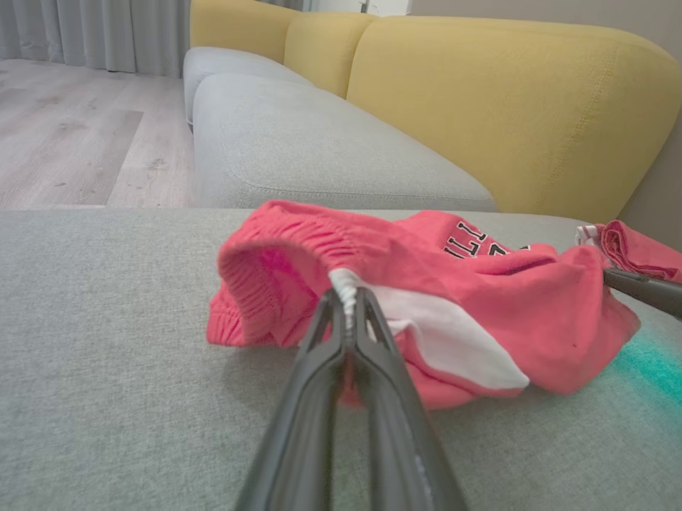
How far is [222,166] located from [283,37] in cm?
220.2

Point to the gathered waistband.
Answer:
[275, 250]

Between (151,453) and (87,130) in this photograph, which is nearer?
(151,453)

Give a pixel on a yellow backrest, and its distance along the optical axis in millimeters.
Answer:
(510,107), 742 millimeters

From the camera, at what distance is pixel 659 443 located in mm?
185

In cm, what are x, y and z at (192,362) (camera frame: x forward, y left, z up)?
(17.3, 7.5, -5.4)

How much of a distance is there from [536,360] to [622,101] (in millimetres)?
676

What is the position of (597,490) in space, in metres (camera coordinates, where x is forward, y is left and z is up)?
(0.155, -0.125, -0.114)

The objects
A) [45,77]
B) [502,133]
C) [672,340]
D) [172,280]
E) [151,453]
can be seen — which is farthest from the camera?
[45,77]

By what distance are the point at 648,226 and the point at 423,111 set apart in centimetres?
63.7

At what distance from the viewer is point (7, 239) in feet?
0.795

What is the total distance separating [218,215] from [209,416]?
226 mm

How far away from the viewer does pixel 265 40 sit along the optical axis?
7.679 ft

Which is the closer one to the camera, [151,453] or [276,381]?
[151,453]

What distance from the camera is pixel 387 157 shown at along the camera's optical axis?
673mm

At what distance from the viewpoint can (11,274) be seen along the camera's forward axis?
20.7cm

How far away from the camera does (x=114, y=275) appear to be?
0.220 meters

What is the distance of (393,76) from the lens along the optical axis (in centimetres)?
118.0

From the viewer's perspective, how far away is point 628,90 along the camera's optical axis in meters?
0.597
